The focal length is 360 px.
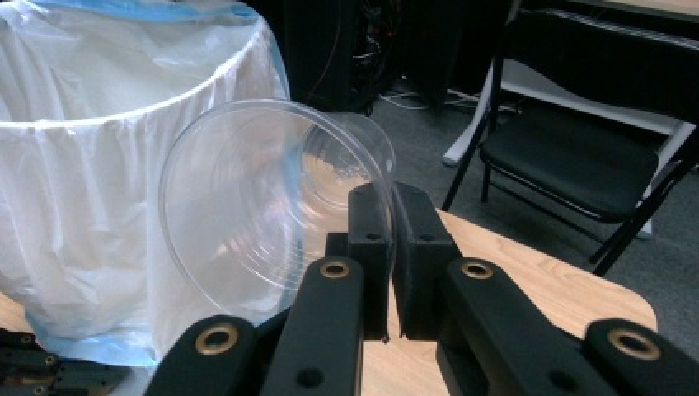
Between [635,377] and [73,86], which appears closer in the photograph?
[635,377]

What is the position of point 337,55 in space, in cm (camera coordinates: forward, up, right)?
(152.1, 60.5, -5.0)

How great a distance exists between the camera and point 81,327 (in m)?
0.257

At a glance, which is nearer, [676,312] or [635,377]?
[635,377]

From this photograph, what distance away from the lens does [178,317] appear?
22.9 cm

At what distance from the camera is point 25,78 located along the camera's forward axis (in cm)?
26.1

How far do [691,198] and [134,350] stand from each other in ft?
6.764

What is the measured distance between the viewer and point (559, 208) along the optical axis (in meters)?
1.350

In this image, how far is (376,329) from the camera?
0.267 feet

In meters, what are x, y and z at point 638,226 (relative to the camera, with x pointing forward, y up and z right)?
(0.775, -0.064, 0.632)

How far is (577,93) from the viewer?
72.7 centimetres

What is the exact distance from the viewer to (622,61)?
637 millimetres

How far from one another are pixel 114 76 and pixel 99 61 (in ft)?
0.049

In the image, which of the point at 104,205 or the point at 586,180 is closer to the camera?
the point at 104,205

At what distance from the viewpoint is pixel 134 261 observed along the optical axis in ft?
0.643

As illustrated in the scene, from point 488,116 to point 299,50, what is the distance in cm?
91.2

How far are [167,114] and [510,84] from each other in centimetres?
178.3

